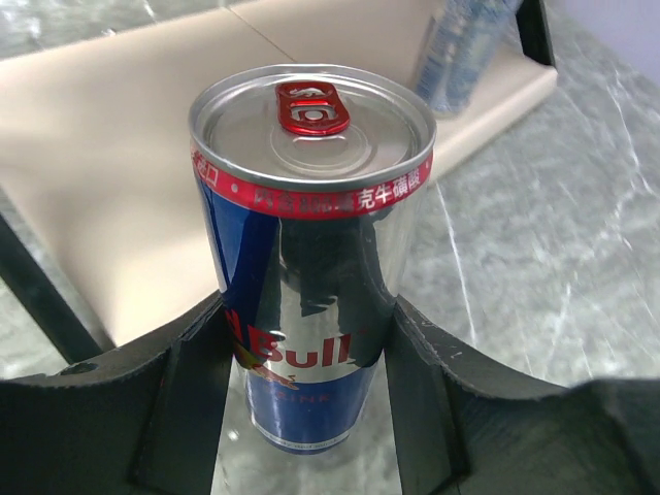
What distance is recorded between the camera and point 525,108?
0.386m

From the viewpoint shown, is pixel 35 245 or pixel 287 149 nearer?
pixel 287 149

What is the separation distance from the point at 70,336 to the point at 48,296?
1.9 cm

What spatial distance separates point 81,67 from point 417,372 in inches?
12.60

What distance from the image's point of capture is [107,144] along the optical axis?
0.824ft

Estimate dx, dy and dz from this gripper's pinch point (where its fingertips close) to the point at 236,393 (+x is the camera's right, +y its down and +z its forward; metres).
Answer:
(-0.041, 0.056, 0.057)

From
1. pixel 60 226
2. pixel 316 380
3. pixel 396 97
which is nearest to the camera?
pixel 396 97

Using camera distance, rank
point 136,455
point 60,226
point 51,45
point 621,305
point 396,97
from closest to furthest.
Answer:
point 136,455, point 396,97, point 60,226, point 621,305, point 51,45

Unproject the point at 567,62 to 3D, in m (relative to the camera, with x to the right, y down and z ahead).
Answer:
(0.293, -0.230, 0.489)

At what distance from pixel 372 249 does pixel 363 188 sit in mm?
18

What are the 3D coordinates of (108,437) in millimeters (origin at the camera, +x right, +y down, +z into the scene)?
(-34, 29, 61)

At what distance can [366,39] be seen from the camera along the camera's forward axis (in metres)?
0.382

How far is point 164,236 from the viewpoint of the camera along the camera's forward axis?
0.221 m

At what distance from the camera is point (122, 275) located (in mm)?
204

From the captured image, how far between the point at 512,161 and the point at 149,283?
0.311 metres

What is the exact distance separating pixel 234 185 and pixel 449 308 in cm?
21.4

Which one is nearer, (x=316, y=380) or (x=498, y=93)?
(x=316, y=380)

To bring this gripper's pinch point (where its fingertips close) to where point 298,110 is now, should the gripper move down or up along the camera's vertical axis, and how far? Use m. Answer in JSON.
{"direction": "up", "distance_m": 0.047}

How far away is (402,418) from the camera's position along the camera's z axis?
107mm

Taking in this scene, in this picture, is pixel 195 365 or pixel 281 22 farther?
pixel 281 22

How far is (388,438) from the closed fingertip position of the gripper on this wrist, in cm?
10.4

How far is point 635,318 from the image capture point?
28.0 cm

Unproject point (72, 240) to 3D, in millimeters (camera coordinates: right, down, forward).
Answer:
(-134, -5, 210)

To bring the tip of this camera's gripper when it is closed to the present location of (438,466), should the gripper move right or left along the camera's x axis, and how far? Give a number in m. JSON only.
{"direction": "right", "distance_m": 0.026}

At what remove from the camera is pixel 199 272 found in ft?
0.696

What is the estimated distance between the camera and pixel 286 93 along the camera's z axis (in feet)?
0.294

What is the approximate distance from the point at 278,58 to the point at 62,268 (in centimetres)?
23.8
